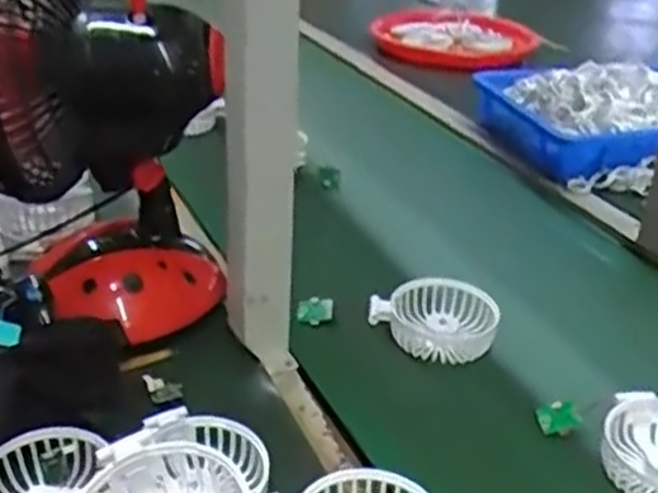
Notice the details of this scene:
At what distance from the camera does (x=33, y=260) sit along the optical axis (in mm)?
725

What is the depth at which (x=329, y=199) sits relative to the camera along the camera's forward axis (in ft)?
3.08

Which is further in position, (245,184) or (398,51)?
(398,51)

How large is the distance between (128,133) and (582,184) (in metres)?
0.56

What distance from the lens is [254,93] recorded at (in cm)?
52.0

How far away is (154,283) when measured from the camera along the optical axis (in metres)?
0.66

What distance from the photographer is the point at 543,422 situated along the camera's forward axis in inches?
22.98

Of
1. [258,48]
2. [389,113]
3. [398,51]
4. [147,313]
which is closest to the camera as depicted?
[258,48]

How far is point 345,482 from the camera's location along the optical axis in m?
0.50

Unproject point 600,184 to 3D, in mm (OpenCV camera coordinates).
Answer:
(309, -71, 928)

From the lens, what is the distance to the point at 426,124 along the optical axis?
36.58 inches

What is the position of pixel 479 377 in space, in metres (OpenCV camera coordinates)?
(0.136, 0.118, 0.731)

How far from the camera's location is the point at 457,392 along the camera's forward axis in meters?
0.73

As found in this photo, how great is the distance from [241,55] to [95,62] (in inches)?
4.49

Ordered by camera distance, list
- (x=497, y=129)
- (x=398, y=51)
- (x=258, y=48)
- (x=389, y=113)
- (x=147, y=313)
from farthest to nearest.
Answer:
1. (x=398, y=51)
2. (x=497, y=129)
3. (x=389, y=113)
4. (x=147, y=313)
5. (x=258, y=48)

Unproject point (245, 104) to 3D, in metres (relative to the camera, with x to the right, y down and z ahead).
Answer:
(-0.055, -0.093, 0.527)

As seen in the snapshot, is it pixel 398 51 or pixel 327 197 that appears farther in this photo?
pixel 398 51

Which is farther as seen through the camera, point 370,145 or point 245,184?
point 370,145

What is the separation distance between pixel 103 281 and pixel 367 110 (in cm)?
38.9

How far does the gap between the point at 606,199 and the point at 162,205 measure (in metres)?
0.52

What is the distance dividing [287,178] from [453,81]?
0.90 m

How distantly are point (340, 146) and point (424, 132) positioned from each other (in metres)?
0.10

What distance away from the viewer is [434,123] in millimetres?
930
